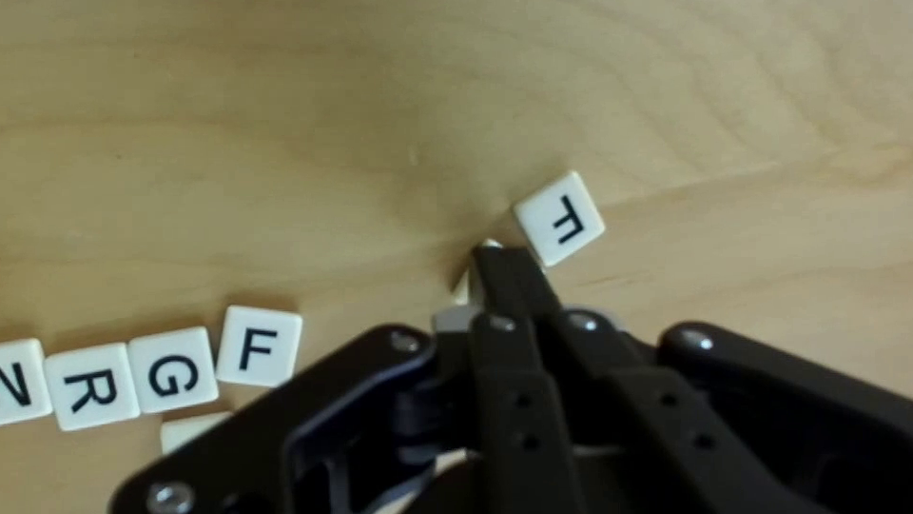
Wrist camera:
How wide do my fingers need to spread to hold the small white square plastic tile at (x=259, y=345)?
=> 1.8 centimetres.
